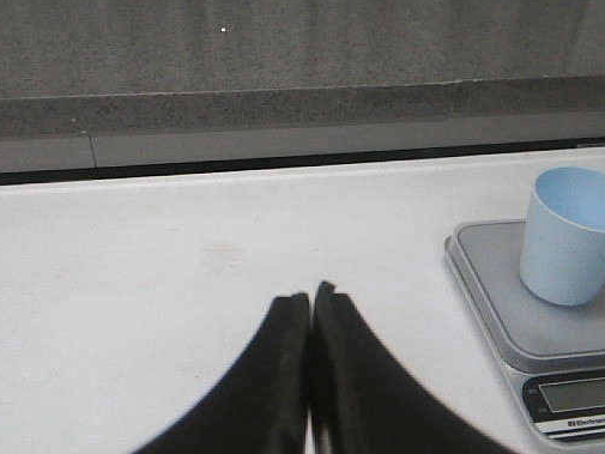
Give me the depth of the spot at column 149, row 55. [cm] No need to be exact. Around 62 cm
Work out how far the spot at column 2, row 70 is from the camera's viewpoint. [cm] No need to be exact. Around 58 cm
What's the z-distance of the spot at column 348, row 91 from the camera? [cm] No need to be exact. Around 58 cm
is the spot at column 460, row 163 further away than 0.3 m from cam Yes
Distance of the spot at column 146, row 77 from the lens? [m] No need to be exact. Around 0.58 m
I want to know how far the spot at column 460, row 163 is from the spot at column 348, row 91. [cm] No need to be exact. Around 16 cm
